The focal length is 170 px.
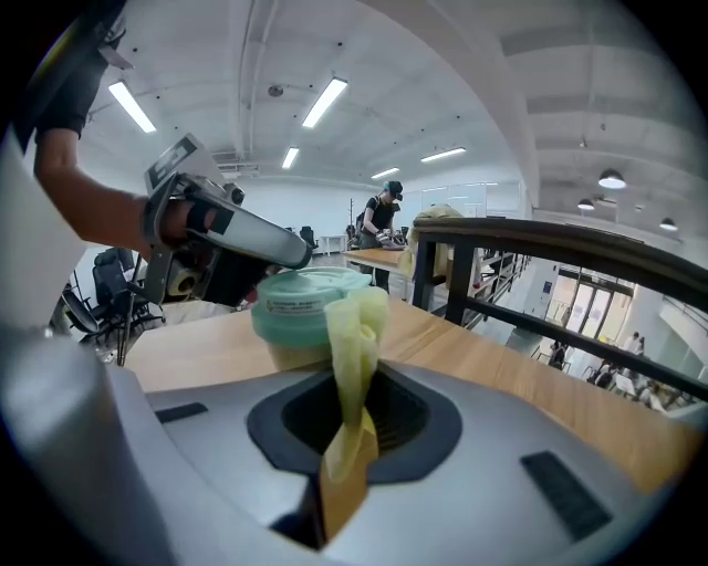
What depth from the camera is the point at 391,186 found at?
157.3 cm

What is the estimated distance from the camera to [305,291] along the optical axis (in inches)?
3.56

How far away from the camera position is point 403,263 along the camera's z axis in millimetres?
667

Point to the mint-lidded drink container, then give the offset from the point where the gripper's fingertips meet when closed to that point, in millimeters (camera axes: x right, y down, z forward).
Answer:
(298, 301), offset (-26, -40, -21)

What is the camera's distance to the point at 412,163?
4374 millimetres

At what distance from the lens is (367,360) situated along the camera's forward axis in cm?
8.2

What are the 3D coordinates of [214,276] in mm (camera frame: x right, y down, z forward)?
(-143, -1, 134)

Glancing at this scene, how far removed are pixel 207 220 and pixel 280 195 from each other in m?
5.837

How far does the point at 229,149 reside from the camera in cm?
296.2

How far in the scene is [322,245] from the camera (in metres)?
5.849

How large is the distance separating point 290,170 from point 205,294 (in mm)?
5844

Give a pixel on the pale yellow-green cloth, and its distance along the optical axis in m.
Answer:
(356,333), 0.074 m

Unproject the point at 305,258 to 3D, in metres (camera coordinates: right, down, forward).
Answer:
(-0.042, -0.015, 0.128)

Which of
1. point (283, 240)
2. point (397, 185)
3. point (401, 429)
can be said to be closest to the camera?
point (401, 429)

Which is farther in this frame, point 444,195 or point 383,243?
point 444,195

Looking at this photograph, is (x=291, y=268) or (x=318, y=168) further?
(x=318, y=168)

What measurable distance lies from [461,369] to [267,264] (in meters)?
0.319

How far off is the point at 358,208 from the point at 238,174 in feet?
13.527

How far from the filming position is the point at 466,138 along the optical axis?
113.69 inches
